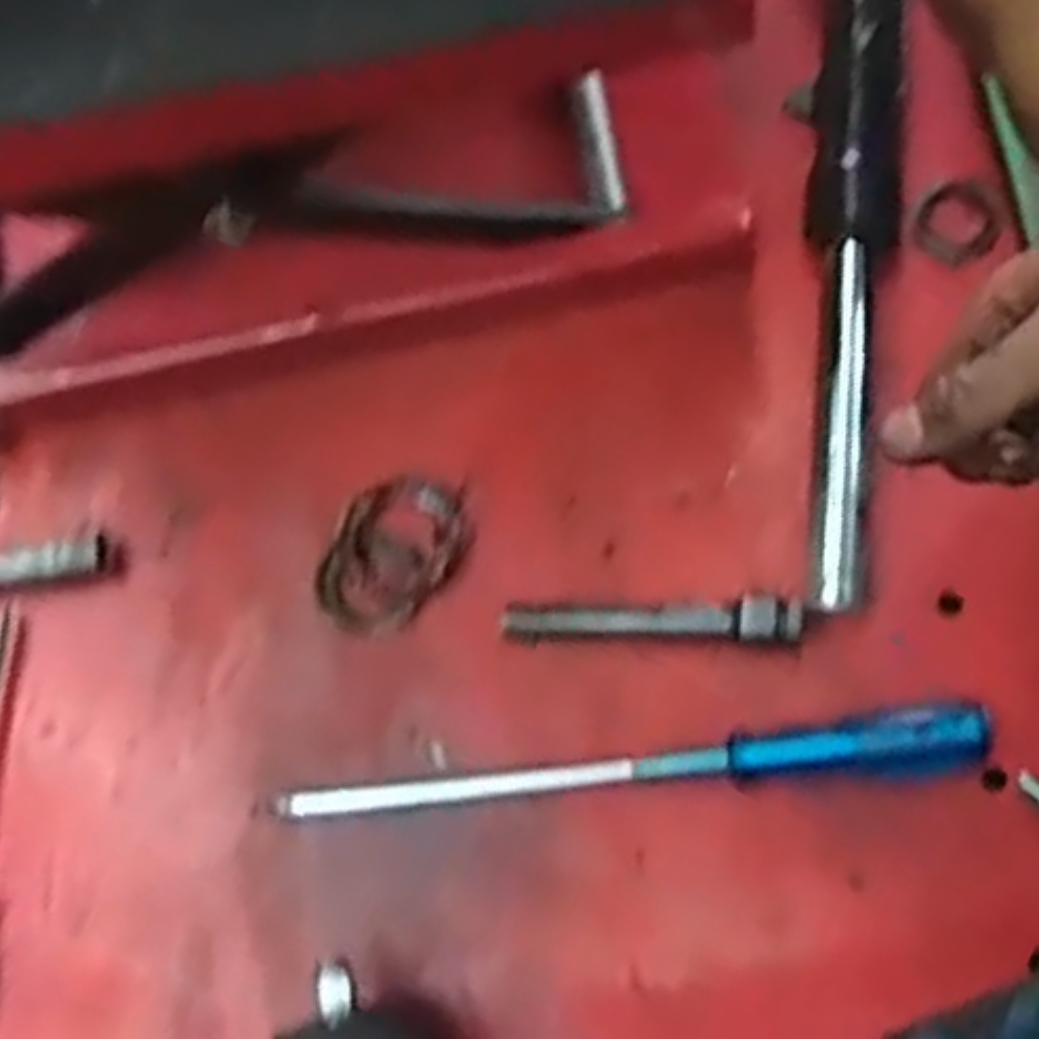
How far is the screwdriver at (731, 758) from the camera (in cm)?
57.4
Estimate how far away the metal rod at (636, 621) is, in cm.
58.9
